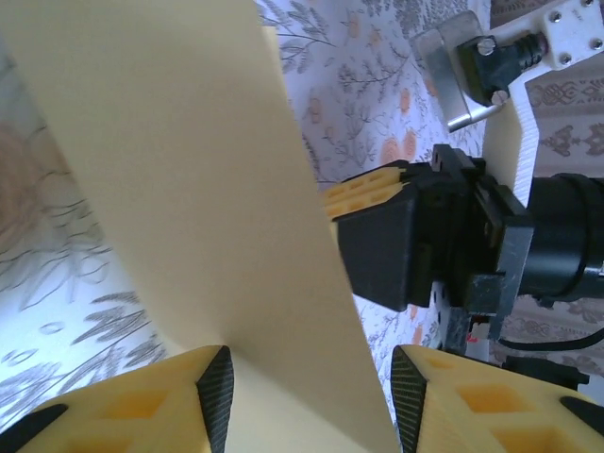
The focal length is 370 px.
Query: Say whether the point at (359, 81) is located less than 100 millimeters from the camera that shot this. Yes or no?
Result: no
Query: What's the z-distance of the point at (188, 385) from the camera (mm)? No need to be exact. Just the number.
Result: 70
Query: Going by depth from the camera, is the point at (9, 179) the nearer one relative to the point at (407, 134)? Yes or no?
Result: yes
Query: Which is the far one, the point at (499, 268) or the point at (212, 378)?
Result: point at (499, 268)
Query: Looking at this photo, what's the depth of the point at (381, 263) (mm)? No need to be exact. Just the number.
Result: 169
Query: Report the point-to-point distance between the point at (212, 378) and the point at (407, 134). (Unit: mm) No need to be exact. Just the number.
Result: 283
